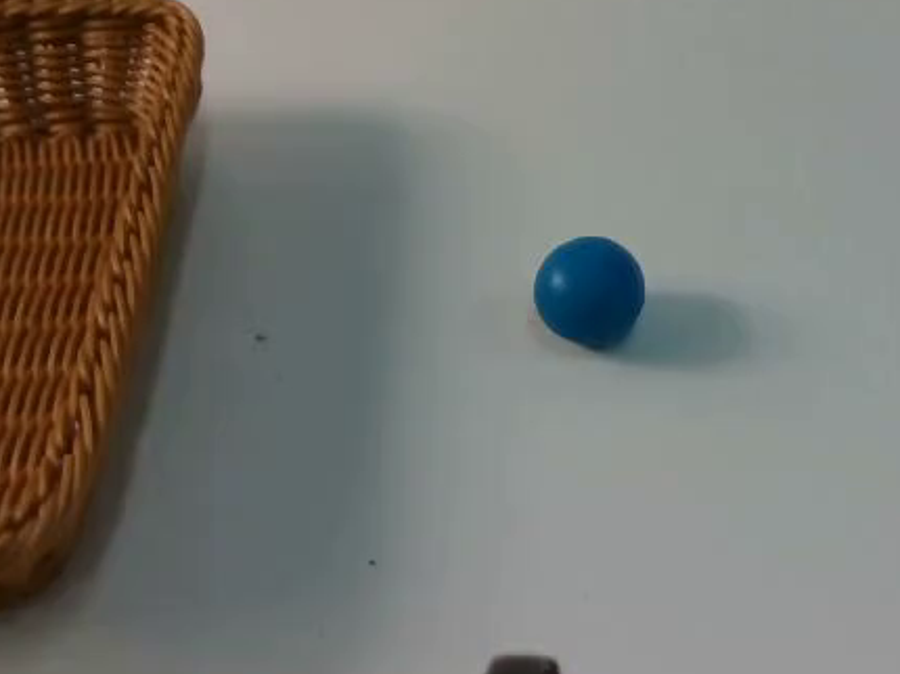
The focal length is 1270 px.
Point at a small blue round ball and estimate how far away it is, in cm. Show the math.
Position in the image: (587, 291)
Endpoints: (541, 266), (639, 314)
Apparent span = √((639 - 541)² + (314 - 266)²) = 109 px
Actual span ≈ 4.3 cm
Distance = focal length · actual span / apparent span = 1270 · 4.3 / 109 = 50.1 cm
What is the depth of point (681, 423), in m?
0.494
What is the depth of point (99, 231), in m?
0.541
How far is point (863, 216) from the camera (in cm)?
57.4
